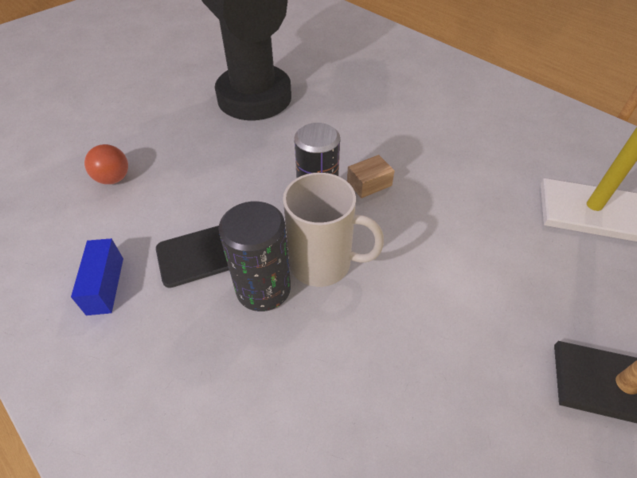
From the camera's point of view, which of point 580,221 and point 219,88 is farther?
point 219,88

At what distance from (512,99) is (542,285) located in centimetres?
39.3

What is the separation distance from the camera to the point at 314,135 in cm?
50.9

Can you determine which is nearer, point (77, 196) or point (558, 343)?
point (558, 343)

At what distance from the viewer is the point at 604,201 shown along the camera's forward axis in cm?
58.2

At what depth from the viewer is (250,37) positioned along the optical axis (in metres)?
0.646

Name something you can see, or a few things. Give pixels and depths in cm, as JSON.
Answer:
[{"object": "ball", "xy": [106, 164], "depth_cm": 61.2}, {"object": "mug", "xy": [323, 241], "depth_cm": 47.2}, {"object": "block", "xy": [370, 176], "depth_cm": 61.7}, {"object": "can", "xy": [256, 254], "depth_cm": 43.0}]

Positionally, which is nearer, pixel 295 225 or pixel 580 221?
pixel 295 225

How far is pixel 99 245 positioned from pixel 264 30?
0.380m

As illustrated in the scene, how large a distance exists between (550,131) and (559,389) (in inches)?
17.61

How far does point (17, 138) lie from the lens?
2.366ft

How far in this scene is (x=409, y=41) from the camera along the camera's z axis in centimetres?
91.4

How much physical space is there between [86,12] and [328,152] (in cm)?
84.2

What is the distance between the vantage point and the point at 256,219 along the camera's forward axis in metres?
0.445

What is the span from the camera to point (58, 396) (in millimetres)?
456

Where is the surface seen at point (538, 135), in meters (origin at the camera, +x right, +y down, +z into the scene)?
(0.356, -0.168, 0.721)

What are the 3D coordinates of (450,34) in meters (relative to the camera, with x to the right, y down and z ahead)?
(0.657, -1.018, 2.223)

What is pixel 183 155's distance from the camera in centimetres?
69.2
